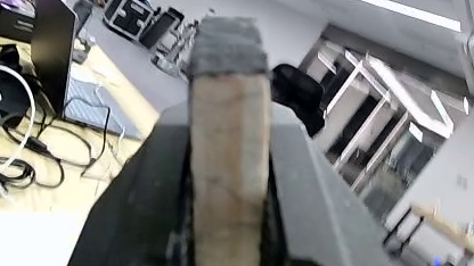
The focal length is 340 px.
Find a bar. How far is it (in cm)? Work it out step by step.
Pixel: (226, 191)
Endpoints: (193, 189), (267, 189)
Size in the image = 267 - 193 = 74 px
Real size ≈ 1.4 cm
Depth = focal length * real size / size in the image = 340 * 1.4 / 74 = 6.4 cm
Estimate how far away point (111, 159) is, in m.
0.72
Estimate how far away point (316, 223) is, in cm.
5.9
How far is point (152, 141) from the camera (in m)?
0.08
